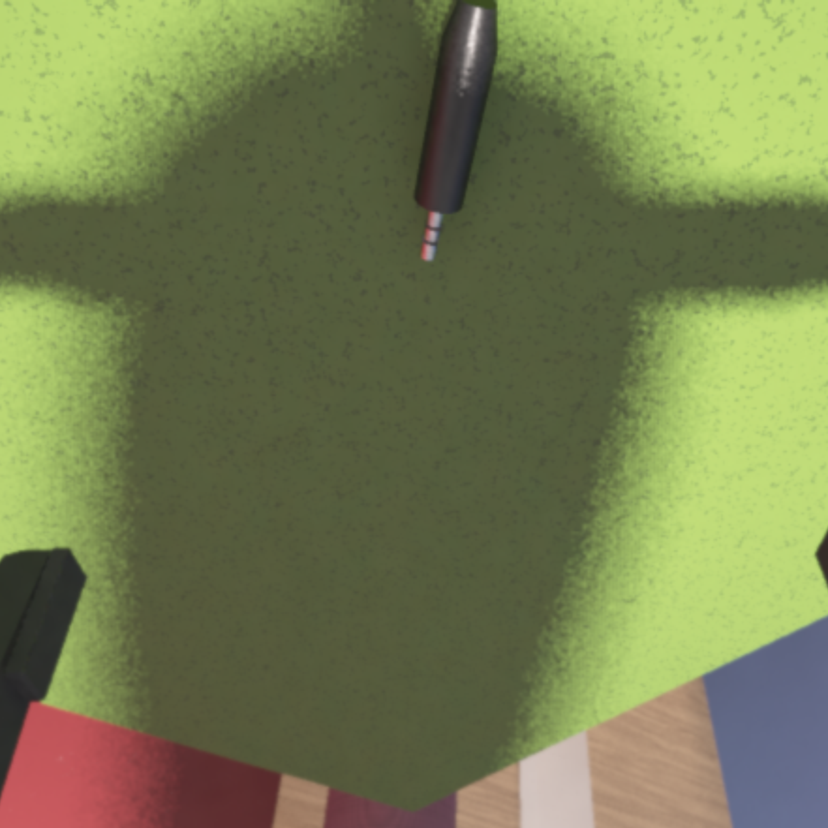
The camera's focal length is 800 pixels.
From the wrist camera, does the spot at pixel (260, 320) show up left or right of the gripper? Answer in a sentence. Pretty sure it's left.
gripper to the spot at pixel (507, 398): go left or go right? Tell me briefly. Looks like right.
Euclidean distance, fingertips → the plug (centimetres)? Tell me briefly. Close to 8.4 cm.
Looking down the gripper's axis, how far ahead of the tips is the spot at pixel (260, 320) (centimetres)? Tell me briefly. 9.3 cm or so.
